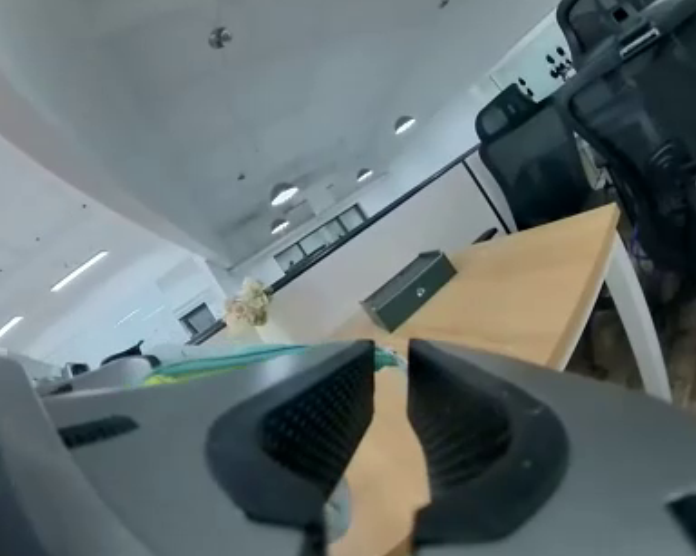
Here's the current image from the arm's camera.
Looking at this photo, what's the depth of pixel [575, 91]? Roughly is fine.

0.39m

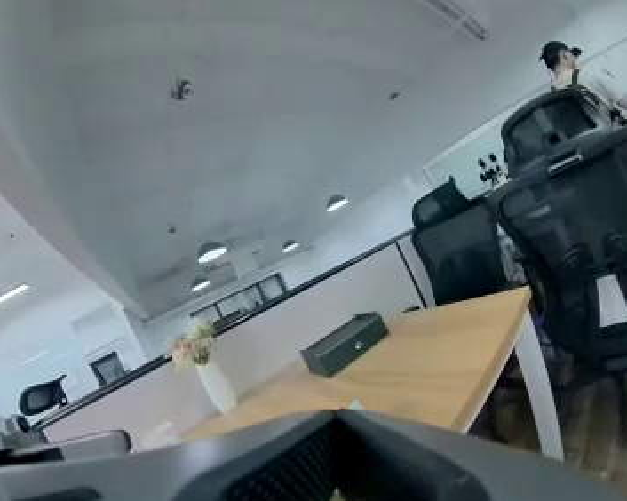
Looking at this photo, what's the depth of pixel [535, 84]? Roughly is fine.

3.08m

